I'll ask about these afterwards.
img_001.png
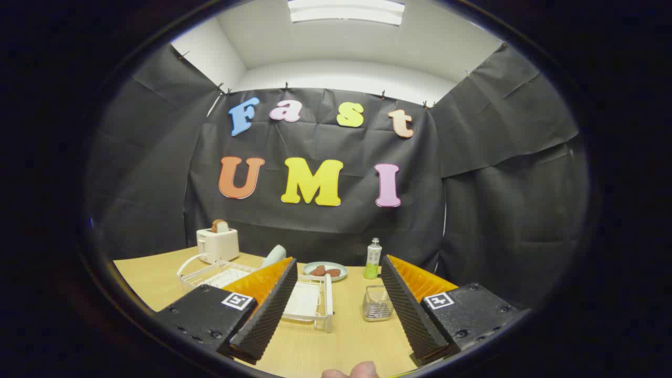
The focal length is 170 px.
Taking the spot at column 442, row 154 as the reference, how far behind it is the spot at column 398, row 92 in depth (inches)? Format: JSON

{"value_in": 6.5}

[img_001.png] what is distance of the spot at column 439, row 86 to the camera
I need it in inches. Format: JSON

{"value_in": 46.8}

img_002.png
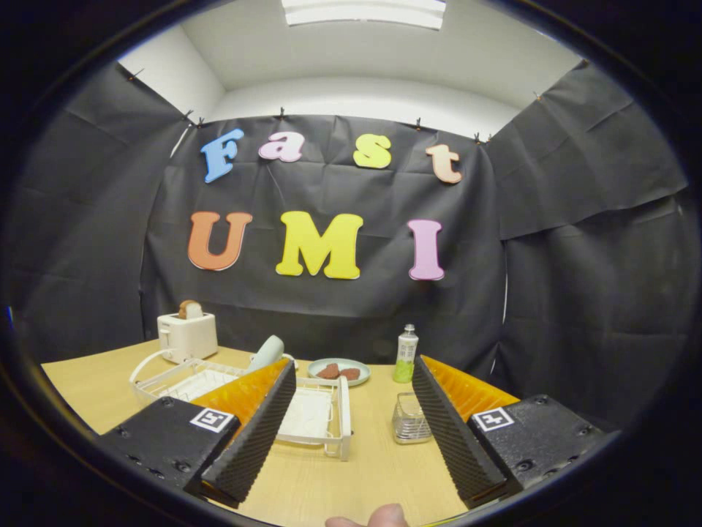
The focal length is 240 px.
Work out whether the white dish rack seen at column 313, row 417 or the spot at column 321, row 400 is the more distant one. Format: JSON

{"value": "spot at column 321, row 400"}

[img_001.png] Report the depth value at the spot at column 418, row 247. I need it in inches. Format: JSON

{"value_in": 38.5}

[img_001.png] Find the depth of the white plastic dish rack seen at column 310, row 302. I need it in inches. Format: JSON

{"value_in": 16.1}

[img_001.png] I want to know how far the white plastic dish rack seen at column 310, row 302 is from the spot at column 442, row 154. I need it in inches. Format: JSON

{"value_in": 50.7}

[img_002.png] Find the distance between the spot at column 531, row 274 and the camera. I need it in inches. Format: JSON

{"value_in": 31.2}

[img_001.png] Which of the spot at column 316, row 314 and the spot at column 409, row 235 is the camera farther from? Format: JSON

{"value": "spot at column 409, row 235"}

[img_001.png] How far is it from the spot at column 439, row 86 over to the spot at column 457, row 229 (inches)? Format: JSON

{"value_in": 63.9}

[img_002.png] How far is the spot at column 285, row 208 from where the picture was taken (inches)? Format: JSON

{"value_in": 39.2}

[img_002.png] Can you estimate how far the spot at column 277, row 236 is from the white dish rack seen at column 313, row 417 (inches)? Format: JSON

{"value_in": 31.9}

